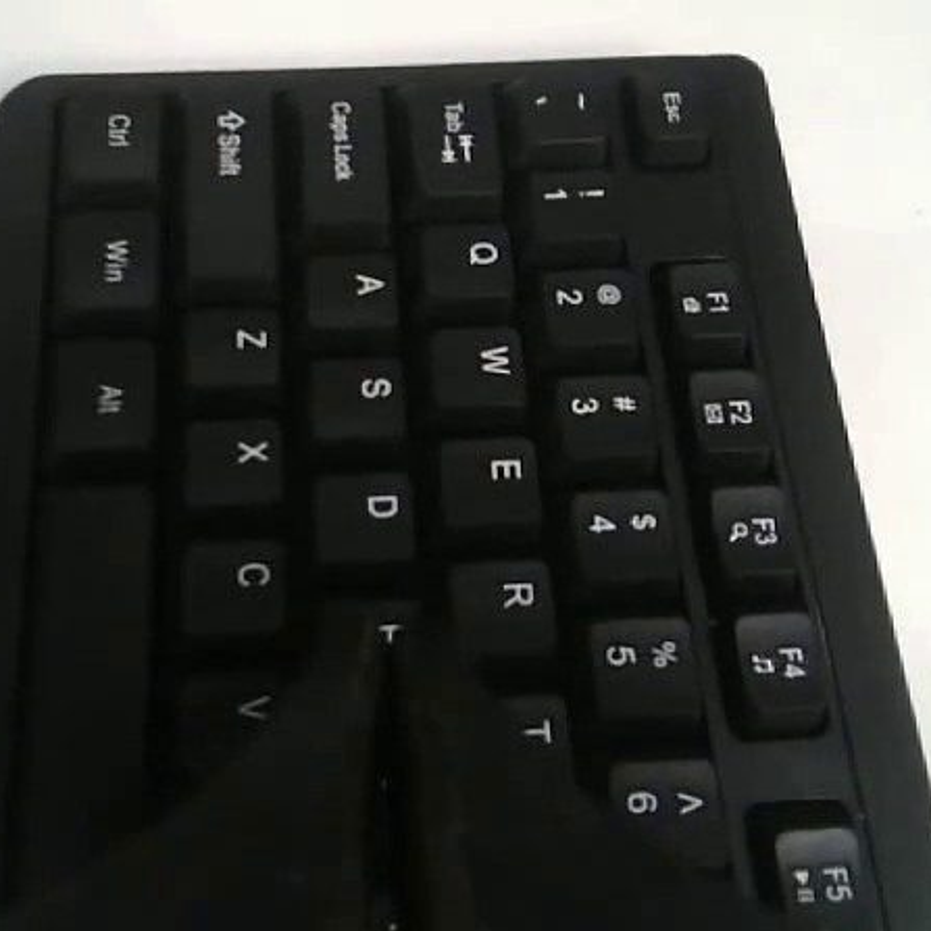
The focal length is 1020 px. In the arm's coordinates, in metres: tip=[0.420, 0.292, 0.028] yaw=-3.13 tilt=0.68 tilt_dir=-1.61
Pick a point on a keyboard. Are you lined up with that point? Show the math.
Keyboard: at (375, 384)
Going straight down, the gripper lands at: (375, 753)
Gap right in the image ≈ 0.000 m
Gap up in the image ≈ 0.055 m
Image right, in the arm's axes = (cos(yaw), sin(yaw)) = (cos(-3.13), sin(-3.13)) = (-1.000, -0.012)
Image up, in the arm's axes = (-sin(yaw), cos(yaw)) = (0.012, -1.000)
Move = gap right × image right + gap up × image up = 0.000 × (-1.000, -0.012) + 0.055 × (0.012, -1.000) = (0.001, -0.055) m
Target = tip + move = (0.420, 0.292) + (0.001, -0.055) = (0.421, 0.237) m
Length of the move = √(0.001² + (-0.055)²) = 0.055 m
Lined up (within 0.02 m)? 0.055 ≥ 0.02, so no
